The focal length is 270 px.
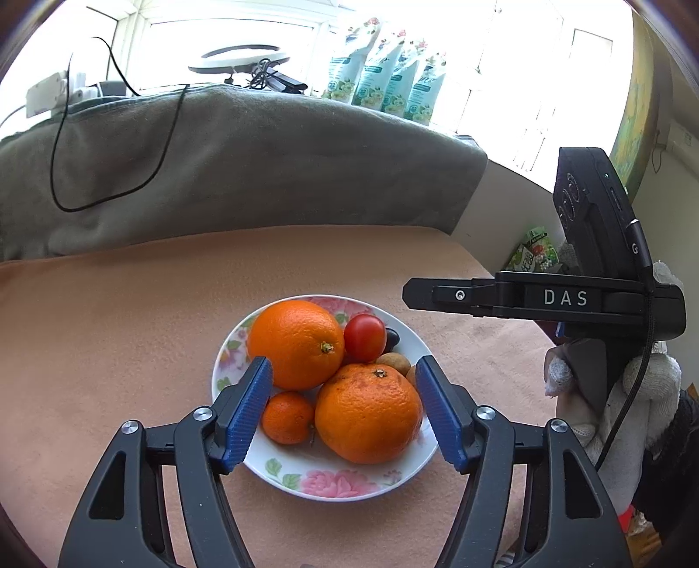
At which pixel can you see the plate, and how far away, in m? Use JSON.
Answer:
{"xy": [305, 480], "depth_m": 0.133}

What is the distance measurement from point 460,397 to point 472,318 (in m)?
0.28

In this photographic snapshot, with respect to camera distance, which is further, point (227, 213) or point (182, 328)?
point (227, 213)

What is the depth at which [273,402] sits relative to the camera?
15.9 centimetres

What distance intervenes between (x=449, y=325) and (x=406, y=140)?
260mm

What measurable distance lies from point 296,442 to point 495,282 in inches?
5.91

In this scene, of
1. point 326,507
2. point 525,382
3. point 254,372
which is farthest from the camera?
point 525,382

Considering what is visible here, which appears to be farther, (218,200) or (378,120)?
(378,120)

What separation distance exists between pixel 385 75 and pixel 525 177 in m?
0.40

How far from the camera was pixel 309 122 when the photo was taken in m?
0.27

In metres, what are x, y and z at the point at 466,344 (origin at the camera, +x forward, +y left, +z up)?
(0.286, -0.141, -0.062)

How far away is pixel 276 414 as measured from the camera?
15.3cm

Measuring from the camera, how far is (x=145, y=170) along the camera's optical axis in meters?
0.21

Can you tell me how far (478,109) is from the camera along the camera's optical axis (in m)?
1.06

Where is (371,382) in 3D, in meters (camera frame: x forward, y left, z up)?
(0.157, -0.016, -0.056)

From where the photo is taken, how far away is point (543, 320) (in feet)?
0.29

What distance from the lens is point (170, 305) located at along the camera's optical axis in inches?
9.07

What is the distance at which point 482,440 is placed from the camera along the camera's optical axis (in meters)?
0.07
